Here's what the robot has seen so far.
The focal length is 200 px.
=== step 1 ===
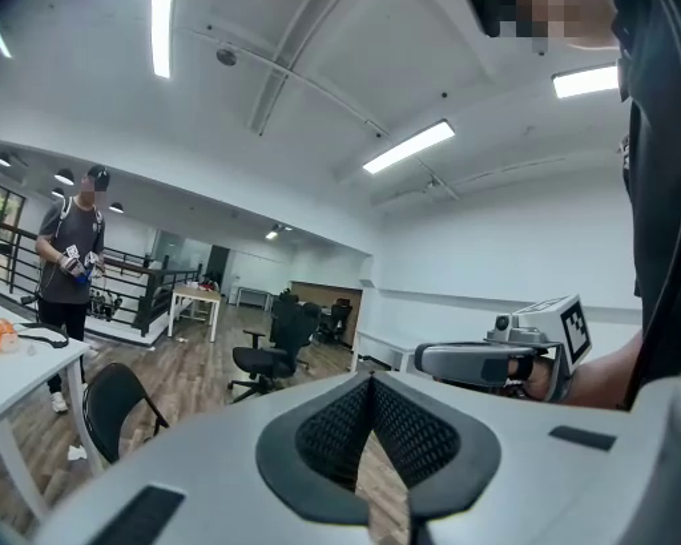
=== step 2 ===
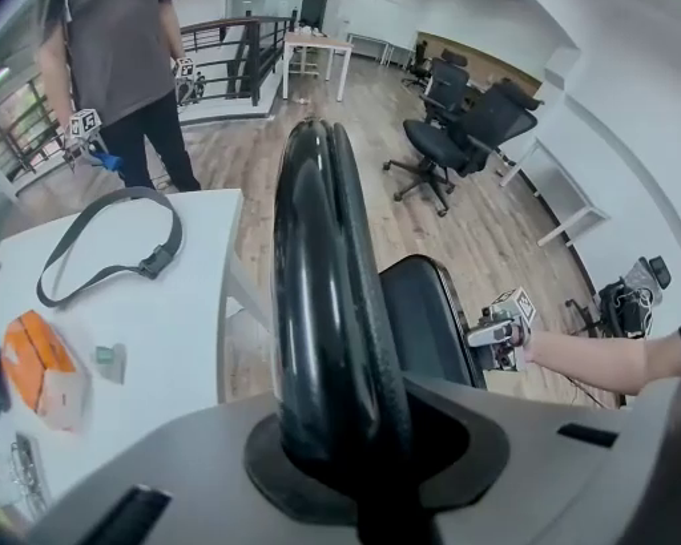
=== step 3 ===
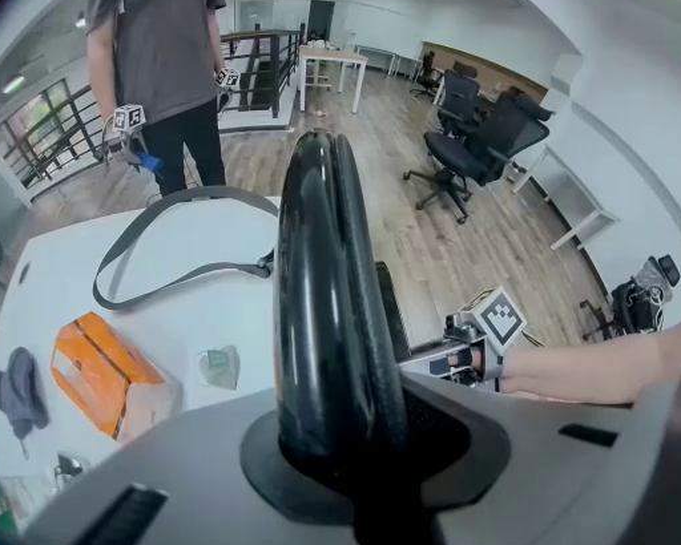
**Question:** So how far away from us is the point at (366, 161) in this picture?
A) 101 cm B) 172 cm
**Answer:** B

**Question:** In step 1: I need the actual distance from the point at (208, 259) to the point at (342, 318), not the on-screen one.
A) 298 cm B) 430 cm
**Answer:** B

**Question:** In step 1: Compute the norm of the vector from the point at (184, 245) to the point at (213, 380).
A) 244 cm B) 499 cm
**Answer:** B

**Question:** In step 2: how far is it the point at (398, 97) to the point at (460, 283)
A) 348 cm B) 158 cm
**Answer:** A

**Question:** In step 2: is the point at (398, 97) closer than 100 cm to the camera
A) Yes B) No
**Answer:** B

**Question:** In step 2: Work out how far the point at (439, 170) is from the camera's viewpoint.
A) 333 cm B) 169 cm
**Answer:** B

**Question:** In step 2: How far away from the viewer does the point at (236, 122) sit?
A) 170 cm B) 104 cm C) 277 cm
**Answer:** A

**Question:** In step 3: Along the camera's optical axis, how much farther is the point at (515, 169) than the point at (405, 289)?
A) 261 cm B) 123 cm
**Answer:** B

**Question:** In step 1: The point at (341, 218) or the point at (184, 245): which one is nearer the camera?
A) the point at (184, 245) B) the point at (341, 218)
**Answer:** B

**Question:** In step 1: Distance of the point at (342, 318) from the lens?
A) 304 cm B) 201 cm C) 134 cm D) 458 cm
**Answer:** D

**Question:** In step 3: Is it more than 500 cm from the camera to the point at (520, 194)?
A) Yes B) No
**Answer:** B

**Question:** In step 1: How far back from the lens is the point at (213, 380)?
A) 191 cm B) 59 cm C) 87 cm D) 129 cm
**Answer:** A

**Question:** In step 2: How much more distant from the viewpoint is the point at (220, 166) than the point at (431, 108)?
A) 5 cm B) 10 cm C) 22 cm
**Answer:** C

